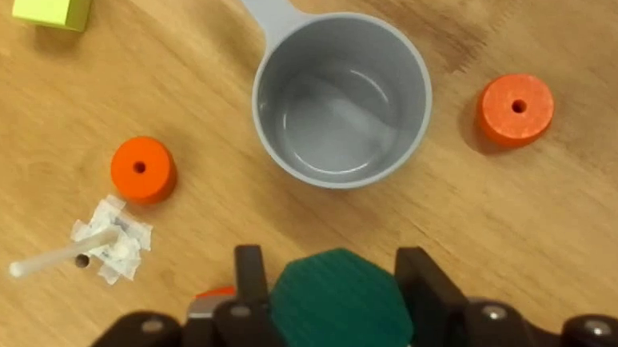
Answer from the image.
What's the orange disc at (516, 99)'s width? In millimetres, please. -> I'd estimate 38 millimetres.
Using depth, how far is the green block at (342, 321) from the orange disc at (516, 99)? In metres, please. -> My estimate is 0.218 metres.
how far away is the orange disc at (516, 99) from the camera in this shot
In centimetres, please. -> Roughly 30.8 centimetres.
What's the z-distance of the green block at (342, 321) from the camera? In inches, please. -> Roughly 6.0 inches.
